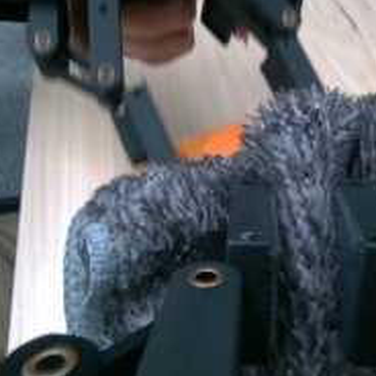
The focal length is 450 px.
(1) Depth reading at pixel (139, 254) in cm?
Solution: roughly 8.6 cm
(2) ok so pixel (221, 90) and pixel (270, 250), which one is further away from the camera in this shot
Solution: pixel (221, 90)
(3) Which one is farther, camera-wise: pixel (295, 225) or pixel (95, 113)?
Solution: pixel (95, 113)
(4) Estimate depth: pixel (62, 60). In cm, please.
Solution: roughly 15.1 cm
